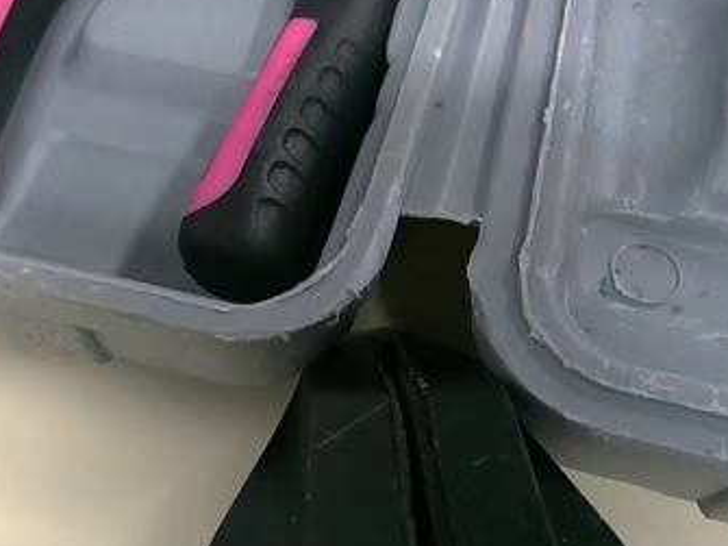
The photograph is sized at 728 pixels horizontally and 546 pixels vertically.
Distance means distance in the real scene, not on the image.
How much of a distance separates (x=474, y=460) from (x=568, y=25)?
0.171 feet

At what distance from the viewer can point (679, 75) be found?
0.110 m

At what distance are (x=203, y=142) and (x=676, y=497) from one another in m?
0.065

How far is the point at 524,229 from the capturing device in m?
0.082

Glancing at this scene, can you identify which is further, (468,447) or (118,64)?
(118,64)

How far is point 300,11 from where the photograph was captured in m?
0.100

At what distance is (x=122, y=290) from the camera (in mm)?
77

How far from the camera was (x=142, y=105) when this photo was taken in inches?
4.11

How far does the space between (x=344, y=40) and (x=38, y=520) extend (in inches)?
2.53

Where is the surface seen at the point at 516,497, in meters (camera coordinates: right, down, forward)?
(0.011, 0.017, 0.064)

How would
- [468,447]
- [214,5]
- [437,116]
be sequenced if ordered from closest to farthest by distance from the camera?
[468,447] < [437,116] < [214,5]

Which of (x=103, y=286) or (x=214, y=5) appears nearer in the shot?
(x=103, y=286)

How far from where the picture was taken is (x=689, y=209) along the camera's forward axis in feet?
0.322

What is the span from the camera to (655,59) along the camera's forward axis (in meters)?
0.112

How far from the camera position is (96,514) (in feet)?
0.307

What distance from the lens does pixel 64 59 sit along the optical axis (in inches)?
4.17

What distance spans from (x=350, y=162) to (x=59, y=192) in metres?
0.036

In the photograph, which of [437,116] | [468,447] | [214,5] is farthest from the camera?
[214,5]

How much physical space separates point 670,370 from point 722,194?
0.090ft

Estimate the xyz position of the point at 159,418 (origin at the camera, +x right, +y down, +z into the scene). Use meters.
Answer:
(-0.023, 0.017, 0.096)

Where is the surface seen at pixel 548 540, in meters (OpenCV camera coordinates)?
(0.013, 0.019, 0.061)
